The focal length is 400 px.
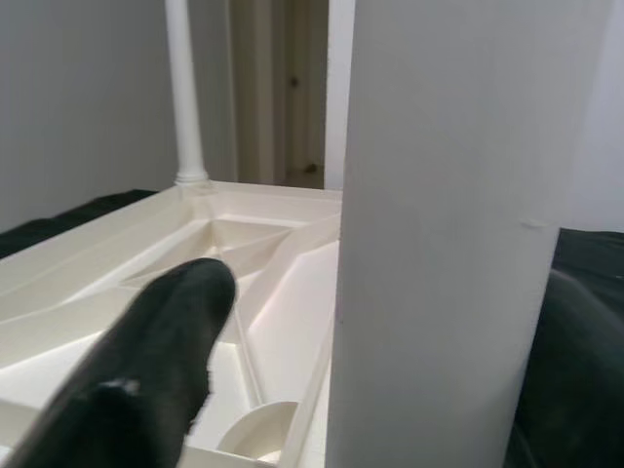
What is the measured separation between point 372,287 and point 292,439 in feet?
0.51

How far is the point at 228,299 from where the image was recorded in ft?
0.29

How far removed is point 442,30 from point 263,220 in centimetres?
48.4

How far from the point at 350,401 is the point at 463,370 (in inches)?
0.86

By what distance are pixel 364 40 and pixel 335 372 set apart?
2.30 inches

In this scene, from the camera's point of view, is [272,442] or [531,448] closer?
[531,448]

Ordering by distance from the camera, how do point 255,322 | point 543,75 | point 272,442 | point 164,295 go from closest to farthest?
point 543,75 < point 164,295 < point 272,442 < point 255,322

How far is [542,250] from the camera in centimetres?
6.0

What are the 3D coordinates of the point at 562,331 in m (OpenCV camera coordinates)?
(0.040, 0.017, 0.063)

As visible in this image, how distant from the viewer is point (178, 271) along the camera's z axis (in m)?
0.08

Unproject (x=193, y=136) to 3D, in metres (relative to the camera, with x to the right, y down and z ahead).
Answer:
(-0.185, -0.143, 0.616)

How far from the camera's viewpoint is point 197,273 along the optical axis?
0.08m

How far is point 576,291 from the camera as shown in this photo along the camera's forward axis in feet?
0.22

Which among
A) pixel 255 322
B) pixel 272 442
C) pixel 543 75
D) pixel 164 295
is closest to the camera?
pixel 543 75

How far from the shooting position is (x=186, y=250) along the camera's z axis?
45.3 centimetres

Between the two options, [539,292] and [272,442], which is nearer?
[539,292]

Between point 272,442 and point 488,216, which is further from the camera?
point 272,442

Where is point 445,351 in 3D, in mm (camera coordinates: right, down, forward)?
(20, 19, 60)

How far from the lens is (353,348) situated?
0.228 feet

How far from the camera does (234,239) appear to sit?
0.50 metres

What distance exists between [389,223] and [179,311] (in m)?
0.04

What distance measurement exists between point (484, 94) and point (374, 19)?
20mm

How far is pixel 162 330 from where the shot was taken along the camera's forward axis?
6.7cm
